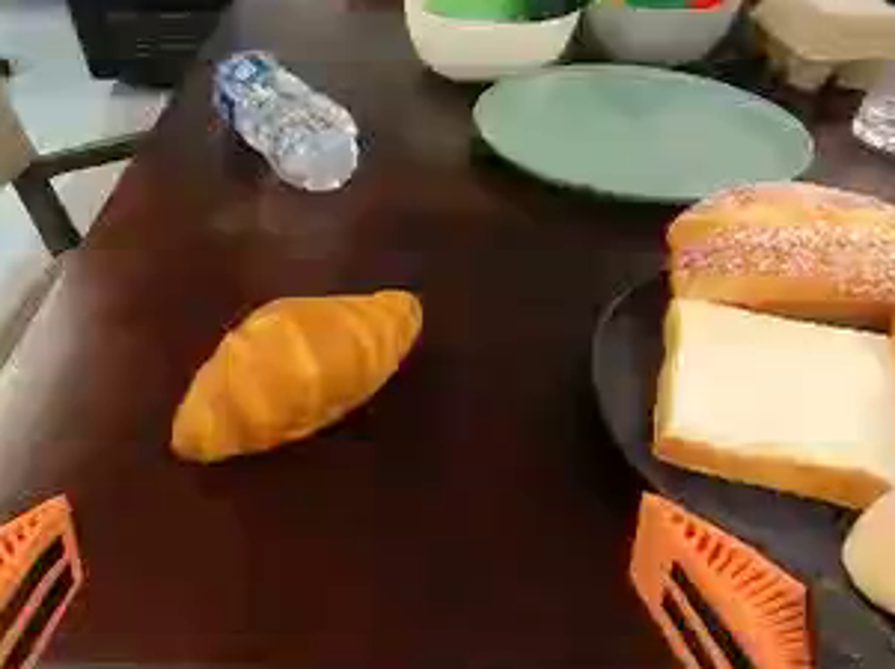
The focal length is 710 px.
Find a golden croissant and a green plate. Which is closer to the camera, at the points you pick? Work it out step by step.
Golden croissant: at (301, 376), depth ≈ 31.0 cm
Green plate: at (646, 132), depth ≈ 57.4 cm
Compare the depths: 31.0 < 57.4
Closer: golden croissant
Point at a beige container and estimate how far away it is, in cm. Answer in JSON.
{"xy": [828, 31], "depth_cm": 62.5}
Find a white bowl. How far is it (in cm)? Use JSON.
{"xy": [471, 43], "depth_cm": 62.5}
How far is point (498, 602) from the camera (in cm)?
26.4
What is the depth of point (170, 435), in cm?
32.5
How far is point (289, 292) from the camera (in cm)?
41.1
